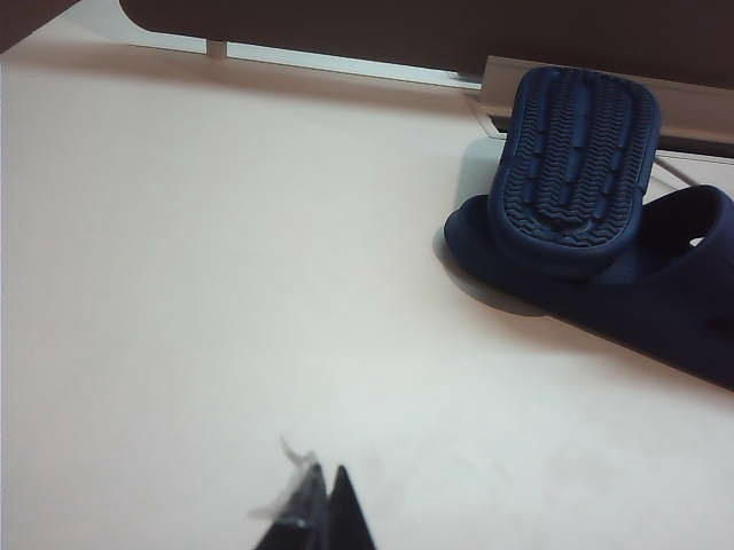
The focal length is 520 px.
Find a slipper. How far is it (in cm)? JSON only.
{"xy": [571, 178], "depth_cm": 34.7}
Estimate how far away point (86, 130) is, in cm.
42.2
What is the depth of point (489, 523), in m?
0.214
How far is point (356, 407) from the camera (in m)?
0.249
